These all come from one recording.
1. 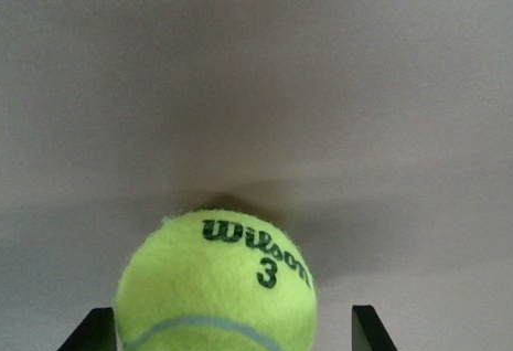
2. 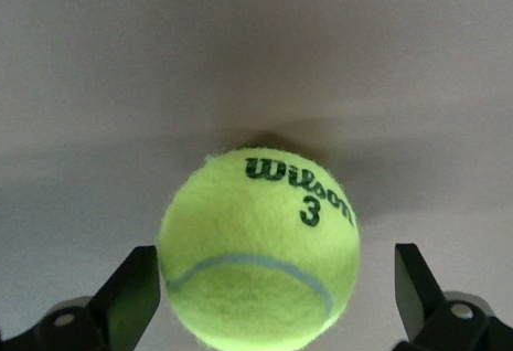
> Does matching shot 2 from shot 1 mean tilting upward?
no
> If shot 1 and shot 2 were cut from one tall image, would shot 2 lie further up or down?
down
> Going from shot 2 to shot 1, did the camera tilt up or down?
up
